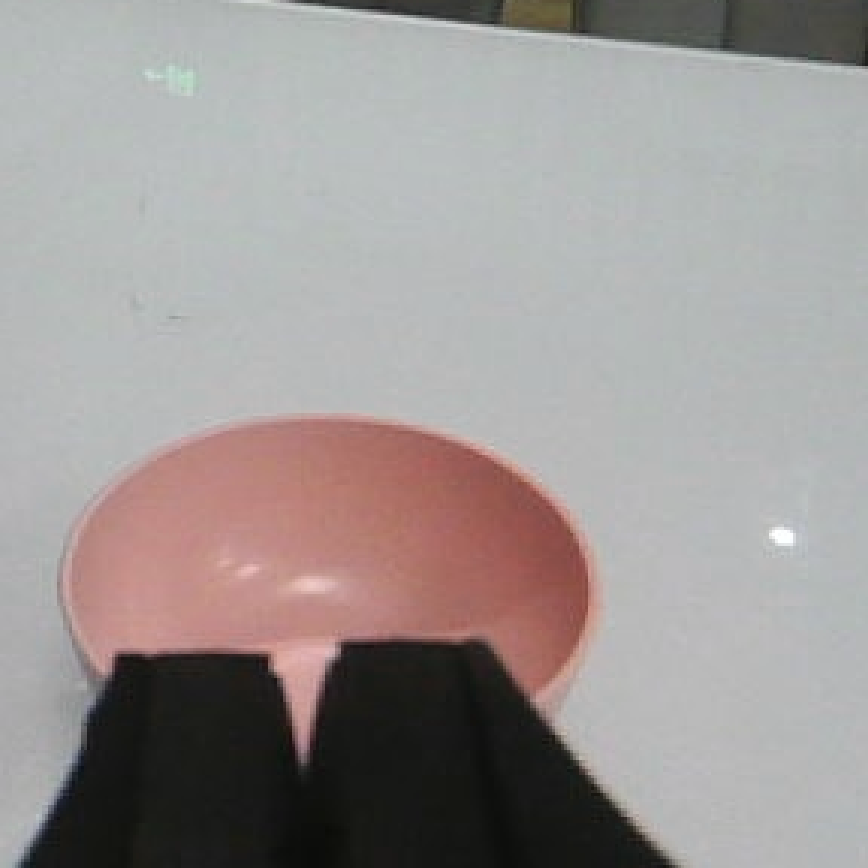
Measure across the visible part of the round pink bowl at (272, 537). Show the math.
True span ~ 13.6 cm
Edges: (67, 612), (583, 542)
Span in the image = sqrt((583 - 67)**2 + (612 - 542)**2) = 521 px
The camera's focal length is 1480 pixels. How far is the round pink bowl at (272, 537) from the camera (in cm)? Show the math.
Distance = focal length * true span / span in the image = 1480 * 13.6 / 521 = 38.6 cm
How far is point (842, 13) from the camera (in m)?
1.23
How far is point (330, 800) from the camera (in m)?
0.10
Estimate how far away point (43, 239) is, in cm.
65.3
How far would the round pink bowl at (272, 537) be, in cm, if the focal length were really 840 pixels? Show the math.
Distance = focal length * true span / span in the image = 840 * 13.6 / 521 = 21.9 cm
